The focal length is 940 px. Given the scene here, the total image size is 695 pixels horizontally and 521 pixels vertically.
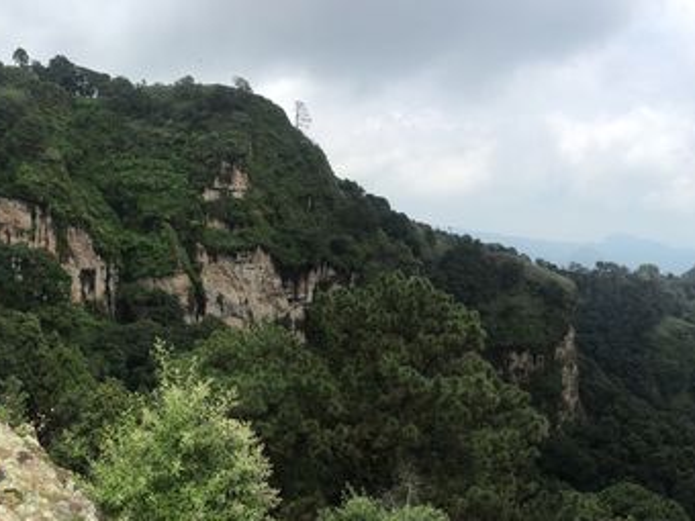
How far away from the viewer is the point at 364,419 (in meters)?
27.3

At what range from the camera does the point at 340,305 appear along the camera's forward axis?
29394mm

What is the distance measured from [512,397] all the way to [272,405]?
7582 mm

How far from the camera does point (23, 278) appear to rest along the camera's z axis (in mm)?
79643

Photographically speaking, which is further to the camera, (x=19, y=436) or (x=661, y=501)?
(x=661, y=501)

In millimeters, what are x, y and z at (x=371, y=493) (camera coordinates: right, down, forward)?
(697, 6773, 27392)

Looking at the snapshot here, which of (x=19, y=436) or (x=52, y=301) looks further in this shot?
(x=52, y=301)

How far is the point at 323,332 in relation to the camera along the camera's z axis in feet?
98.1

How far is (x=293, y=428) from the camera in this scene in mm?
27228

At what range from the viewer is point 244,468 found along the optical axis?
13.1 metres

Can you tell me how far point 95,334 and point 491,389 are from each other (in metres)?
56.8

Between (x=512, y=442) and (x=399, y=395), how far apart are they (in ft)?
13.1

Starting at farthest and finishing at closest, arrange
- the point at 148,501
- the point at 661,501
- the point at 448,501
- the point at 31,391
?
the point at 661,501, the point at 31,391, the point at 448,501, the point at 148,501

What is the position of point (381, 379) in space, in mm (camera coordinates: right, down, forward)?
(1005, 3489, 27712)

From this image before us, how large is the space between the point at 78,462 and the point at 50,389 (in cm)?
3357

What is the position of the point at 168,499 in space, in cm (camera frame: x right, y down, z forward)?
(-239, 321, 1287)

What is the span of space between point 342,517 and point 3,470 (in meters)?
9.53

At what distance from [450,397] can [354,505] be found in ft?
30.3

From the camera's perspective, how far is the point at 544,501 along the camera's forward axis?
3520 cm

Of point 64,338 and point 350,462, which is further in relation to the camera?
point 64,338

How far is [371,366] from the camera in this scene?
91.5 feet

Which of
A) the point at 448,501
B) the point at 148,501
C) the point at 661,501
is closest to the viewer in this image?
the point at 148,501

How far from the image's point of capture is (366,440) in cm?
2714
